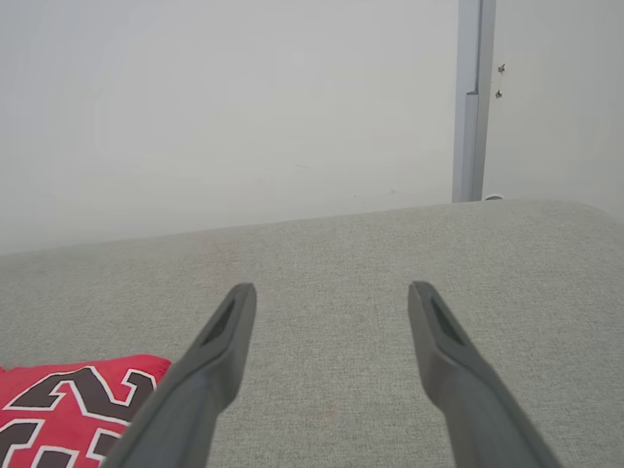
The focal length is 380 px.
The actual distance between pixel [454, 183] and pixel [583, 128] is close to 25 cm.
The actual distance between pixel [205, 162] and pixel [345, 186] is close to 24 cm.
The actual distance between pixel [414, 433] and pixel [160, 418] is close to 20 cm.
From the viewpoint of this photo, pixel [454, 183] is 67 cm away.
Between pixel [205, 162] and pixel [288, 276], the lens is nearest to pixel [288, 276].
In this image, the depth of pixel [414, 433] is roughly 23 cm.
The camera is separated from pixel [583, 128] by 65 cm.
